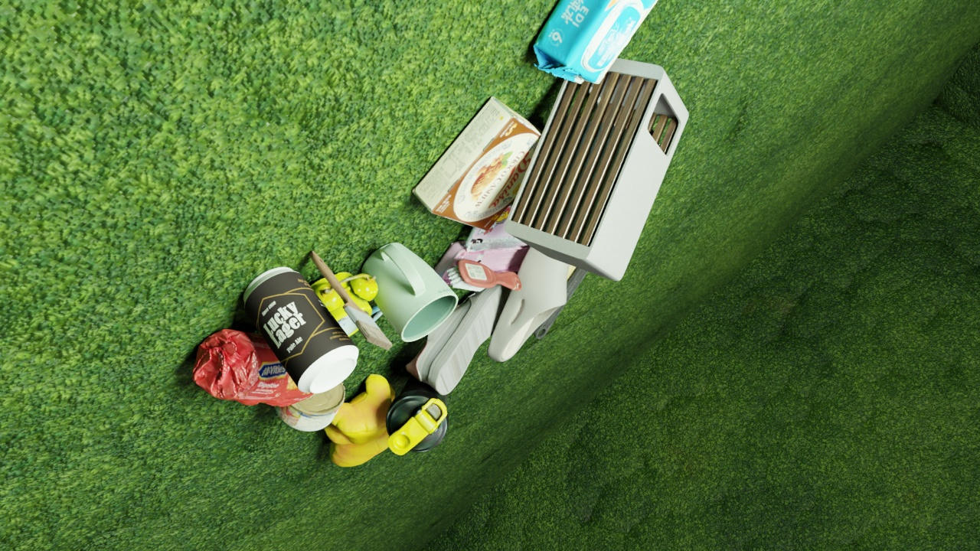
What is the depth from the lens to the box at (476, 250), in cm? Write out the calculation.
Edge pixels: (452, 287), (515, 237)
True size parallel to the image plane ≈ 11.9 cm
Size in pixels = √((515 − 452)² + (287 − 237)²) = 80 px
Focal length ≈ 700 px
Depth = focal length × true size ÷ size in pixels = 700 × 11.9 ÷ 80 = 104.1 cm
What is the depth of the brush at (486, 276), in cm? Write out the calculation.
Edge pixels: (445, 272), (521, 285)
True size parallel to the image plane ≈ 11.0 cm
Size in pixels = √((521 − 445)² + (285 − 272)²) = 77 px
Depth = focal length × true size ÷ size in pixels = 700 × 11.0 ÷ 77 = 100.0 cm
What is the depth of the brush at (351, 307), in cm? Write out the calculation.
Edge pixels: (310, 252), (386, 350)
True size parallel to the image plane ≈ 13.0 cm
Size in pixels = √((386 − 310)² + (350 − 252)²) = 124 px
Depth = focal length × true size ÷ size in pixels = 700 × 13.0 ÷ 124 = 73.4 cm
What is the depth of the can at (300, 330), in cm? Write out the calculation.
Edge pixels: (262, 273), (340, 384)
True size parallel to the image plane ≈ 14.3 cm
Size in pixels = √((340 − 262)² + (384 − 273)²) = 136 px
Depth = focal length × true size ÷ size in pixels = 700 × 14.3 ÷ 136 = 73.6 cm
